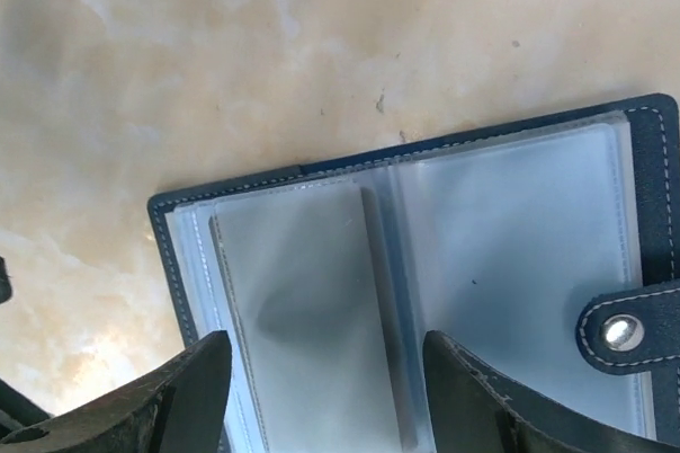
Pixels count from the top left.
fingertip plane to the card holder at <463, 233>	1.7 centimeters
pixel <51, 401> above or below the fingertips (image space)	Below
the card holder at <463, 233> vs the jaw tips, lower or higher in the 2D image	Higher
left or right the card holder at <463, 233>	Right
